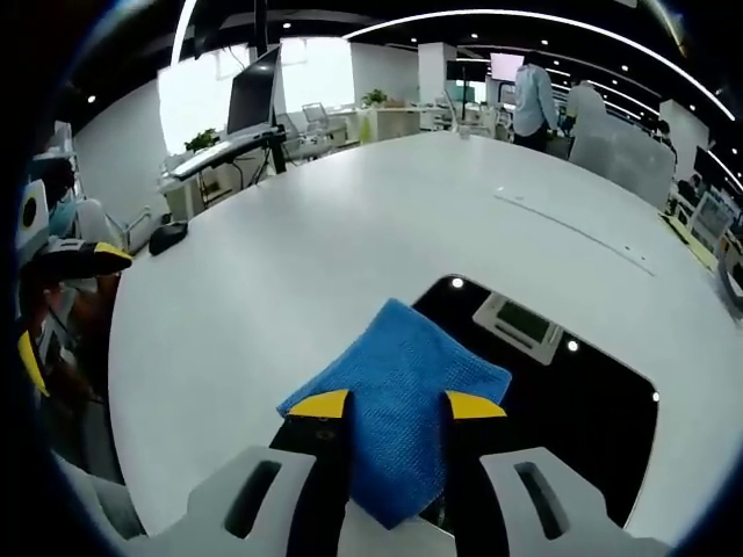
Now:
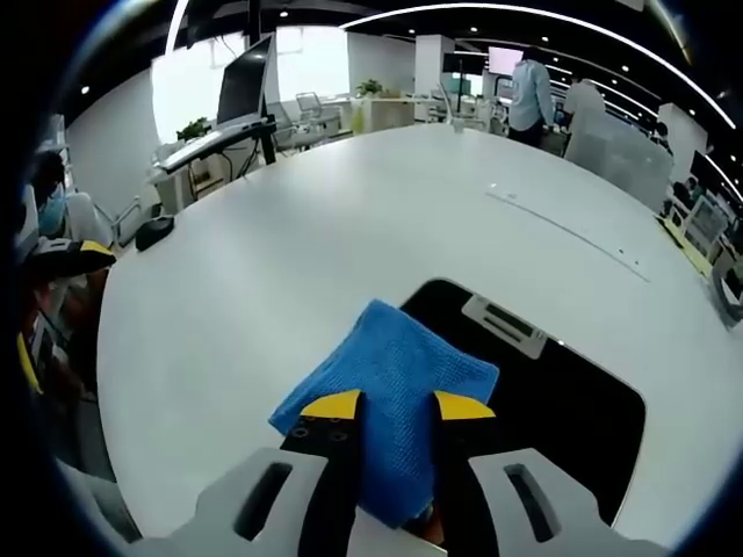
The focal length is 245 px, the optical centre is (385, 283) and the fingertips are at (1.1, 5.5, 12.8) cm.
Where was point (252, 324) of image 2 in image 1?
[266, 324]
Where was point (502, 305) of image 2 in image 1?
[517, 301]
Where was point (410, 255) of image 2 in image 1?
[422, 256]
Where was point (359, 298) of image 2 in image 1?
[373, 298]
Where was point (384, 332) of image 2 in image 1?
[399, 332]
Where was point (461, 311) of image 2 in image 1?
[473, 318]
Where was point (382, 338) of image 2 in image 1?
[396, 338]
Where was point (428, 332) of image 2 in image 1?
[443, 334]
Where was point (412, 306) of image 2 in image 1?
[427, 304]
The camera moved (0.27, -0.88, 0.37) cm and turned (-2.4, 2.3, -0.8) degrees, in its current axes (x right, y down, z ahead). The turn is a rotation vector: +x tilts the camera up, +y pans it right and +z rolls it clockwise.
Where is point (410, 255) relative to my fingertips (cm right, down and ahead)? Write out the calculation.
Same point in image 1: (422, 256)
Lens distortion: small
Without the rotation = (422, 256) rotated by (2.4, -2.3, 0.8) degrees = (413, 246)
Parallax in y = 246 - 255 = -9 px, too small to triangulate
Estimated depth ≈ 23.1 cm
Right of the camera = (x - centre x) * depth / focal length = (410 - 385) * 23.1 / 245 = 2.4 cm
Down from the camera = (y - centre y) * depth / focal length = (255 - 283) * 23.1 / 245 = -2.6 cm
Offset = (right, down, depth) - fingertips = (2.4, -2.6, 23.1) - (1.1, 5.5, 12.8) = (1.3, -8.1, 10.3) cm
Is that point where the fingertips would close? no
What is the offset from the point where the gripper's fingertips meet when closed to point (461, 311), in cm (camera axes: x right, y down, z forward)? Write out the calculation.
Same point in image 1: (473, 318)
Lens distortion: small
Without the rotation = (473, 318) rotated by (2.4, -2.3, 0.8) degrees = (461, 308)
Parallax in y = 308 - 311 = -3 px, too small to triangulate
Estimated depth ≈ 17.7 cm
Right of the camera ≈ 5.7 cm
Down from the camera ≈ 2.1 cm
Offset = (right, down, depth) - fingertips = (5.7, 2.1, 17.7) - (1.1, 5.5, 12.8) = (4.6, -3.4, 4.9) cm
Is that point where the fingertips would close? no
